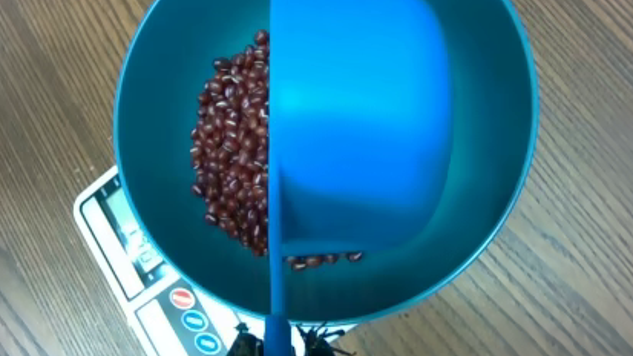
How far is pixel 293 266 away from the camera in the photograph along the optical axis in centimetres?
24.0

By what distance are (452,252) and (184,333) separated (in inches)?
6.44

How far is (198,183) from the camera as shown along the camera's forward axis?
245mm

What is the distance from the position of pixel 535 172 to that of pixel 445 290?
8.2 centimetres

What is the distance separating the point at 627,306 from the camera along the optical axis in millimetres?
262

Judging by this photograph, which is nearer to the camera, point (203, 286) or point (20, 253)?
point (203, 286)

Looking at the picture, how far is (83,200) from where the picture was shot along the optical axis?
0.982 feet

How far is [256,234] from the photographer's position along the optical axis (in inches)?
9.25

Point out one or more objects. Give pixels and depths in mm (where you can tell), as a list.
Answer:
- bowl (140, 106): 219 mm
- blue scoop (362, 106)

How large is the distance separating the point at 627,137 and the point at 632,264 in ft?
0.22

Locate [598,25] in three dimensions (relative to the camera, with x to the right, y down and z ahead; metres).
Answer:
(0.158, -0.085, 0.284)

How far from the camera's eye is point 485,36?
0.20 m

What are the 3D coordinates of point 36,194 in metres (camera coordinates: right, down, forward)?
(-0.187, 0.011, 0.322)

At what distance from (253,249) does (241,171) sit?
1.50 inches

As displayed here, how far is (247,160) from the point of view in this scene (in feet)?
0.77

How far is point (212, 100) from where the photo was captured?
0.25 m

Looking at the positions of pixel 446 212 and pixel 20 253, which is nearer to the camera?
pixel 446 212

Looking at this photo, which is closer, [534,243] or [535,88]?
[535,88]
